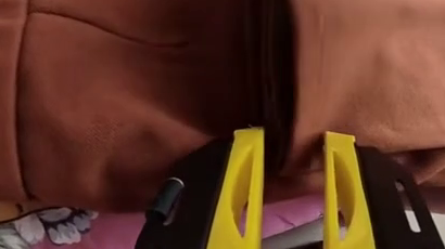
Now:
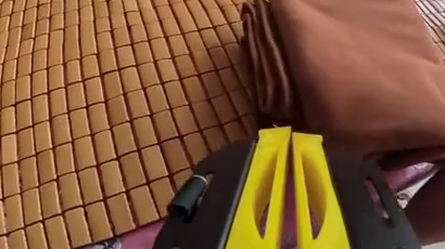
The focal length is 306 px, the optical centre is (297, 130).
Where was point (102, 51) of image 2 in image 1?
out of view
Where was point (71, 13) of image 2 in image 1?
out of view
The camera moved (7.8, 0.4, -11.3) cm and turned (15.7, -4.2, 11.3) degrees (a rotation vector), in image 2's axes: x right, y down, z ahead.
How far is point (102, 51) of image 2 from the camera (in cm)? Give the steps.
Match in image 1: out of view, so can't triangulate
Depth: about 36.5 cm
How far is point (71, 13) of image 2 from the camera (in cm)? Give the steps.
Match in image 1: out of view, so can't triangulate
Depth: about 38.9 cm
